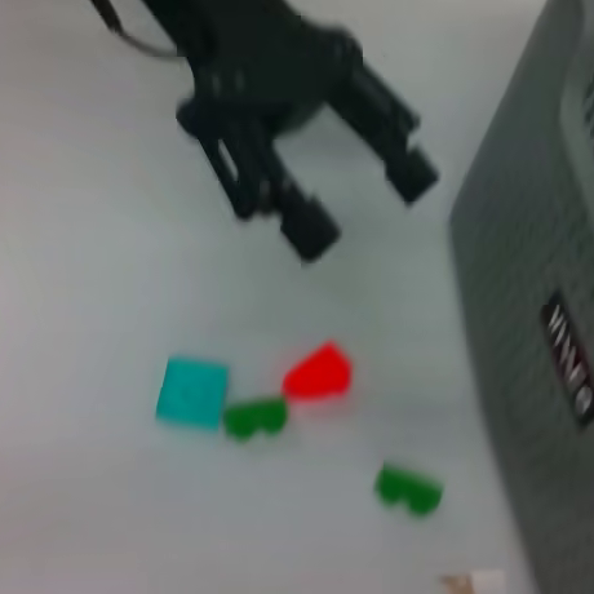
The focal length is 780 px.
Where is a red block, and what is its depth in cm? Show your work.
Position in the image: (322, 375)
Endpoints: (293, 400), (347, 359)
Apparent size = sqrt((347 - 293)^2 + (400 - 359)^2) = 68 px
True size ≈ 3.6 cm
Distance = focal length * true size / apparent size = 780 * 3.6 / 68 = 41.3 cm
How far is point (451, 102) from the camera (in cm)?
52.9
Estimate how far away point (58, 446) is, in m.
0.384
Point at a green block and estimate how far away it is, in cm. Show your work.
Position in the image: (399, 484)
Endpoints: (377, 479), (439, 502)
Apparent size = sqrt((439 - 377)^2 + (502 - 479)^2) = 66 px
True size ≈ 3.2 cm
Distance = focal length * true size / apparent size = 780 * 3.2 / 66 = 37.8 cm
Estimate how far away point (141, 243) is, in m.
0.444
